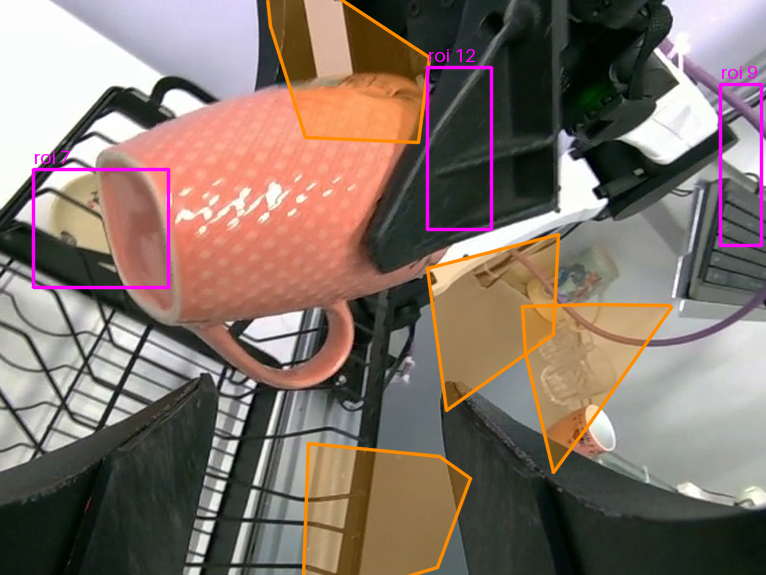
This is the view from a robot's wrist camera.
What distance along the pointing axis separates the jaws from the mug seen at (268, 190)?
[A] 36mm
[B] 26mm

[A] 36mm

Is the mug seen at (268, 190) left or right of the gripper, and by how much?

left by 16mm

